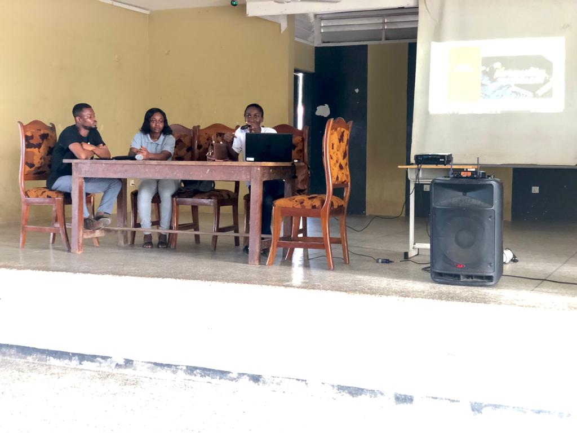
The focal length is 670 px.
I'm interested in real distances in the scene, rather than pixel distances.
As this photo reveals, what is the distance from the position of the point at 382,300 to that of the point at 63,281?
1.81 m

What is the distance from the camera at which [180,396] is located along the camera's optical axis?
321 centimetres

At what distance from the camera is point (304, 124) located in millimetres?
9742

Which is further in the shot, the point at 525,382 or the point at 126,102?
the point at 126,102

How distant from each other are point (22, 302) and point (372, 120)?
6416 millimetres

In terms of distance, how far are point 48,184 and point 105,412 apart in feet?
7.95

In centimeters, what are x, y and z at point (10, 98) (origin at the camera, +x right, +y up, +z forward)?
(-276, 117, 667)

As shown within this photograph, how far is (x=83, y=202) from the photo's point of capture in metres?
4.55

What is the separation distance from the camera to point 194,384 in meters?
3.46

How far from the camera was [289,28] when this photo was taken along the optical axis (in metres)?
8.02

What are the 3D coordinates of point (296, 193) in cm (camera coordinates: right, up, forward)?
(5, 16, 473)

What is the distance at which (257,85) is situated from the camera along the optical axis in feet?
26.7

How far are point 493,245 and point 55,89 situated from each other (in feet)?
17.6

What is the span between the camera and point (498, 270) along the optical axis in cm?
352

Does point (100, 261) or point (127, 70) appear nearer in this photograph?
point (100, 261)

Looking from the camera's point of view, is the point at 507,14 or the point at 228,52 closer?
the point at 507,14

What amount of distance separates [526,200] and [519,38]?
143 inches

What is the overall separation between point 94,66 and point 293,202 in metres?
4.52

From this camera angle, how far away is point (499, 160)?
546cm

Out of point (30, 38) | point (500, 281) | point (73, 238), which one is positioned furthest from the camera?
point (30, 38)

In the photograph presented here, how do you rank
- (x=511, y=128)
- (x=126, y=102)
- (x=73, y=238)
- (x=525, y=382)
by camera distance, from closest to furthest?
(x=525, y=382) → (x=73, y=238) → (x=511, y=128) → (x=126, y=102)

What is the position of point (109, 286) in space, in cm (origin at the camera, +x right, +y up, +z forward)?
(-99, -39, 370)

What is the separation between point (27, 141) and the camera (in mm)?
4867
